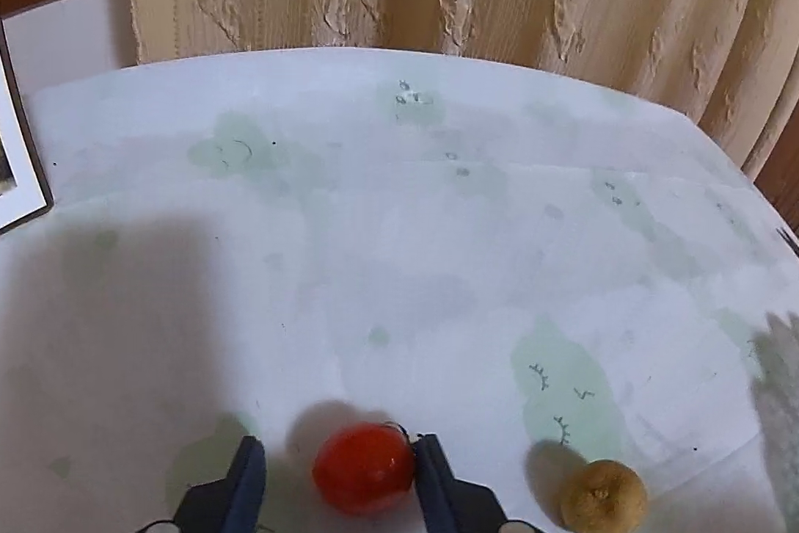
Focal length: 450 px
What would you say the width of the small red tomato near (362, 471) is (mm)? 27 millimeters.
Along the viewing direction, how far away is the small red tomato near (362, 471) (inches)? 4.4 inches.
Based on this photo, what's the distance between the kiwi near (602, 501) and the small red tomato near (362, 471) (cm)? 7.2 centimeters.
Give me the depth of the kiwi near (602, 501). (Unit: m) 0.109 meters.
